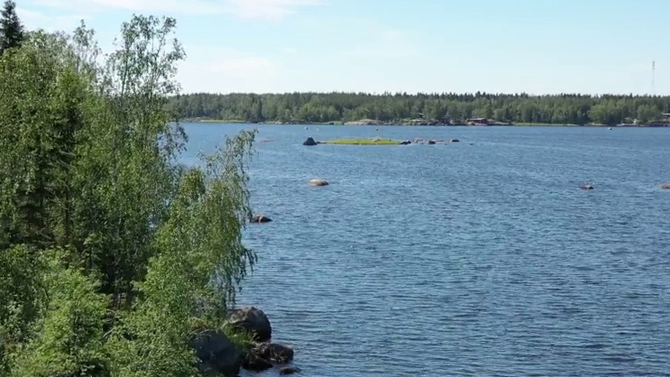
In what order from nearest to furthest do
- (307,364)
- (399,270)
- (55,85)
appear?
(55,85) → (307,364) → (399,270)

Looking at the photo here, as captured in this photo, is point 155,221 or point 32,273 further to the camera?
point 155,221

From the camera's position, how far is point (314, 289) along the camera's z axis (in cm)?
6631

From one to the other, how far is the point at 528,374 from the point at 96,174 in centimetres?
2364

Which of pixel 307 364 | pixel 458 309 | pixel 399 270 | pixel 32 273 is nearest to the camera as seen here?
pixel 32 273

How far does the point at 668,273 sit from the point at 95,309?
52.7 m

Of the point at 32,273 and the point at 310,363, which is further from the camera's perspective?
the point at 310,363

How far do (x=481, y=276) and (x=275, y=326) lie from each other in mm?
20423

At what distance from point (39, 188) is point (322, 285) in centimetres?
2876

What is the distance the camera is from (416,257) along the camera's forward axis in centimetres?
7902

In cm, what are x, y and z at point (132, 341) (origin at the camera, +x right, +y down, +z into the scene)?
(-774, 583, 3578)

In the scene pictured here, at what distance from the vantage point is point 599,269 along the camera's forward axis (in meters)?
74.7

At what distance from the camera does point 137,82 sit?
155 ft

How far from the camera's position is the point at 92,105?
45.7 metres

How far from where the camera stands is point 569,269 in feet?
245

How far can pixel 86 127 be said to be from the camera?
147 ft

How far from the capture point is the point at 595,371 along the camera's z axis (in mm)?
49377

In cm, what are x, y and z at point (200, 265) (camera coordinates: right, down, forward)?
(-531, 305, 3725)

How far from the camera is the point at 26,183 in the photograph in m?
38.6

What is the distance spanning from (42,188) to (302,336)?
61.4 ft

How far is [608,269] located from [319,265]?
22148mm

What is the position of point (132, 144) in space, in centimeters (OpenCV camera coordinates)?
(-991, -214, 4578)
